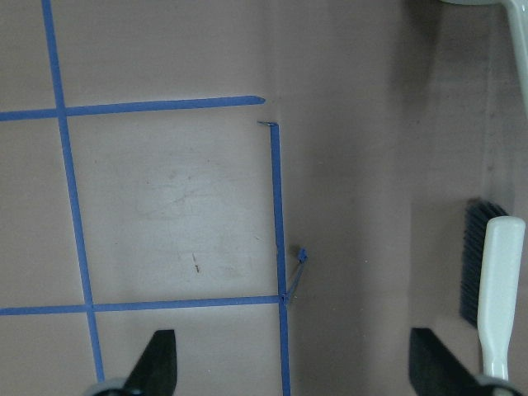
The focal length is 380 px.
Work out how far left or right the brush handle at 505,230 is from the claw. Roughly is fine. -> right 23 cm
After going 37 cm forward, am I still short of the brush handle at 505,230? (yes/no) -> no
